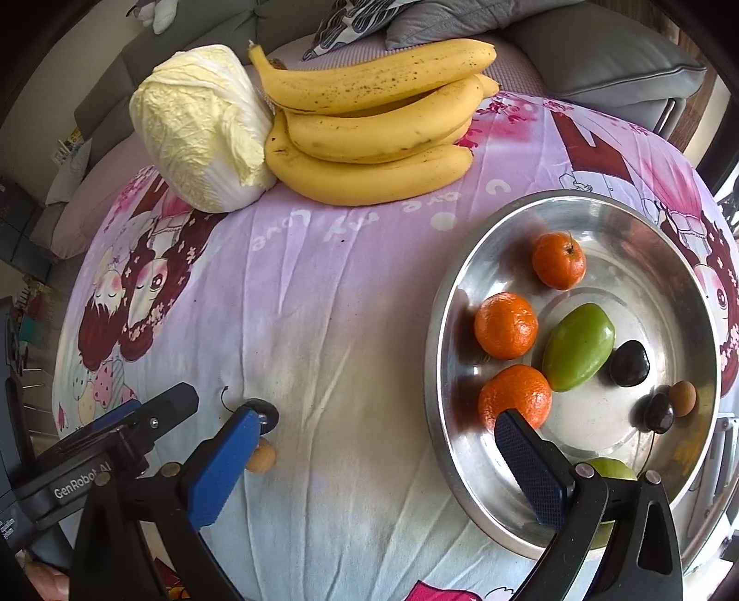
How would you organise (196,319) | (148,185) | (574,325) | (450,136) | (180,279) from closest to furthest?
(574,325) → (450,136) → (196,319) → (180,279) → (148,185)

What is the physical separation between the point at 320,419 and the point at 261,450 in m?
0.04

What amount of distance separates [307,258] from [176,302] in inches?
5.83

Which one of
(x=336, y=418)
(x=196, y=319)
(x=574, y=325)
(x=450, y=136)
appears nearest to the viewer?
(x=574, y=325)

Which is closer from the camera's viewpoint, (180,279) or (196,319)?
(196,319)

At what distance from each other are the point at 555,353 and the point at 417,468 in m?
0.10

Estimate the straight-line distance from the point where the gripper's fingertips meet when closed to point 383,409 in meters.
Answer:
0.04

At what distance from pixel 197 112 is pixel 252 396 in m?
0.21

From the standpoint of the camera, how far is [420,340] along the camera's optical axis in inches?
6.79

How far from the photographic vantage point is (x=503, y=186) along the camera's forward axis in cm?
19.3

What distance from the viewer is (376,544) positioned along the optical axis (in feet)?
0.45

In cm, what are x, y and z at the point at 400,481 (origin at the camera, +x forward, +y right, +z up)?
(14.9, 1.5, -9.2)

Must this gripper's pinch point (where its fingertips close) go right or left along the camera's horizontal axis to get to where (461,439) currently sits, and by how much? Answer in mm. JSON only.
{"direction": "right", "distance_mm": 45}

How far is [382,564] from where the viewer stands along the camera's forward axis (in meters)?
0.13

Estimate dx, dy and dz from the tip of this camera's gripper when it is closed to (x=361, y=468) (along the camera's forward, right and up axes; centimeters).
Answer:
(2.7, -0.9, -5.0)

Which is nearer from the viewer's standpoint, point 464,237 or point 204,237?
point 464,237

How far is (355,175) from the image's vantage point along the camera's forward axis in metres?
0.20

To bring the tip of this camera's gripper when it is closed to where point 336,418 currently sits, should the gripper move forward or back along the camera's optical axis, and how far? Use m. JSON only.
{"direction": "forward", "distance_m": 0.040}

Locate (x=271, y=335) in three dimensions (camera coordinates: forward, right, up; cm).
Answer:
(19.6, -7.5, -0.7)

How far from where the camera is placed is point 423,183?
0.20 metres

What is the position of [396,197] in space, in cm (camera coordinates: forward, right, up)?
(20.6, 1.7, 10.1)

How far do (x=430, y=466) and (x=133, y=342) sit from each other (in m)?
0.32

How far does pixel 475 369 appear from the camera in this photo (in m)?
0.16

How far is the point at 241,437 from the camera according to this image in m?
0.09

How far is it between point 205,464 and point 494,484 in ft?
0.47

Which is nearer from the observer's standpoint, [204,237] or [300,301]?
[300,301]

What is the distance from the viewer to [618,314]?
14.8 centimetres
